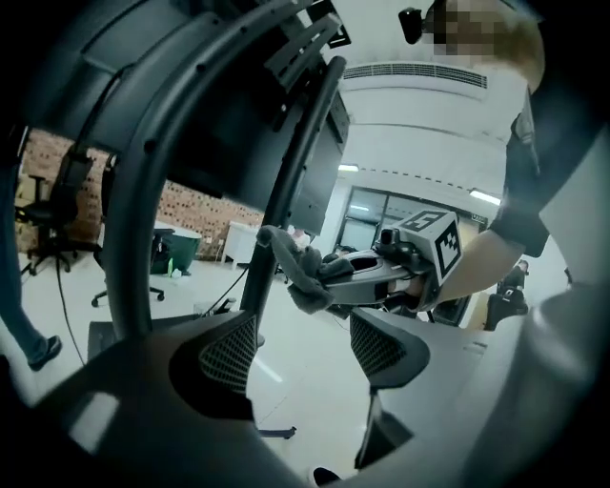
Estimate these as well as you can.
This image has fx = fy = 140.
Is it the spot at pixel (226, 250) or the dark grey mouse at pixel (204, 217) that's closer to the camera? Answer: No dark grey mouse in view.
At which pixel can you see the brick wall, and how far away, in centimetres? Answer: (191, 205), 191 centimetres
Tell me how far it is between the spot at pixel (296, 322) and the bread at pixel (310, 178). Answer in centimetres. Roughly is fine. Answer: Not in view.
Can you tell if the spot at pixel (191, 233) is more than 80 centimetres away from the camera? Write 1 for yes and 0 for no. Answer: 1
